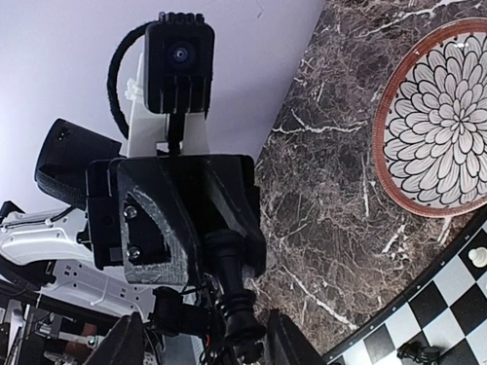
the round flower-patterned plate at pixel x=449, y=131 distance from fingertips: 31.4 centimeters
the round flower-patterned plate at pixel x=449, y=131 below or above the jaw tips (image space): above
